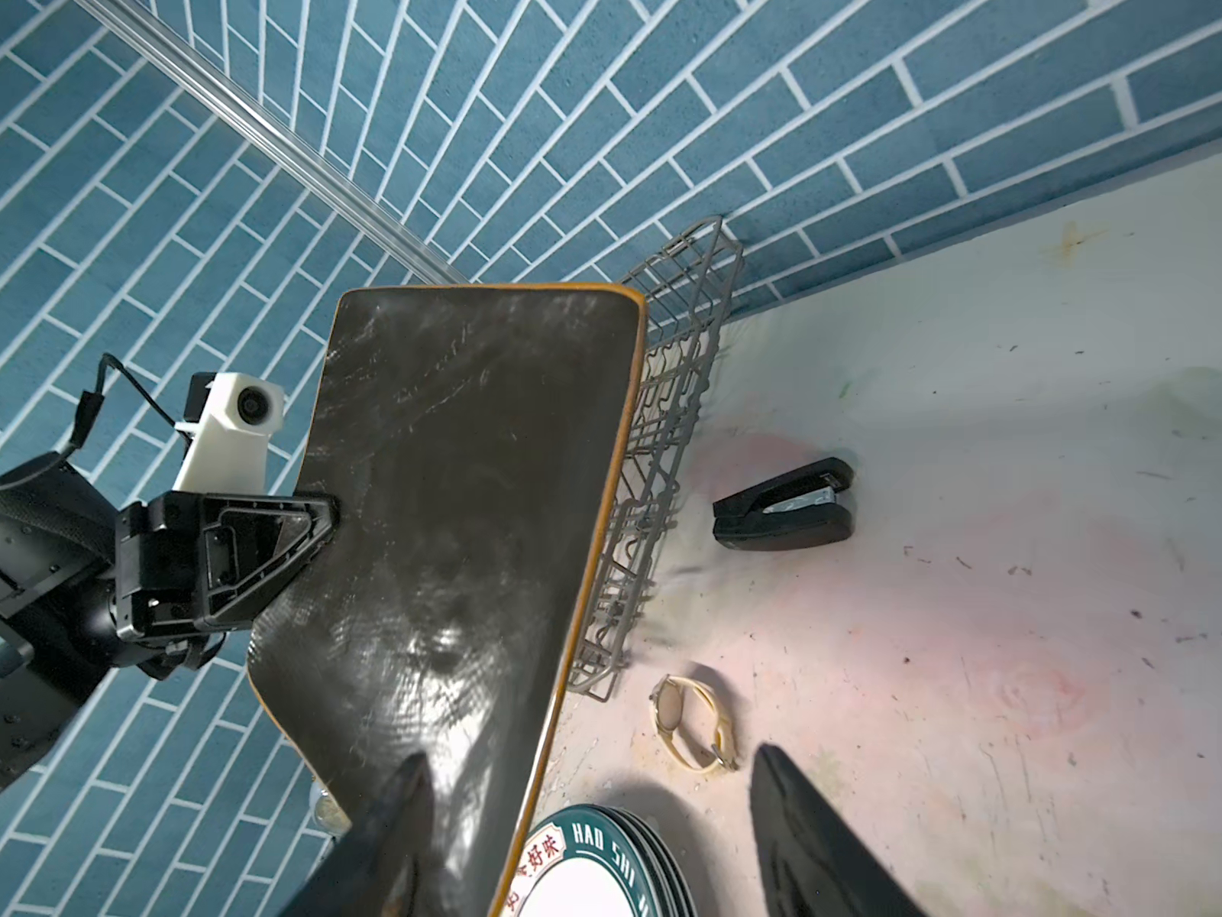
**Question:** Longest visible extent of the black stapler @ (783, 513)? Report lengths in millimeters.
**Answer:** 90 millimeters

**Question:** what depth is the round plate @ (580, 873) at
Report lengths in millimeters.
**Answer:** 339 millimeters

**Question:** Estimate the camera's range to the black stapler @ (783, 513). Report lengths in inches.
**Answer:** 14.3 inches

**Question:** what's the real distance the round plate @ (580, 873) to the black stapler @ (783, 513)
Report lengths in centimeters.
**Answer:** 26.2 centimeters

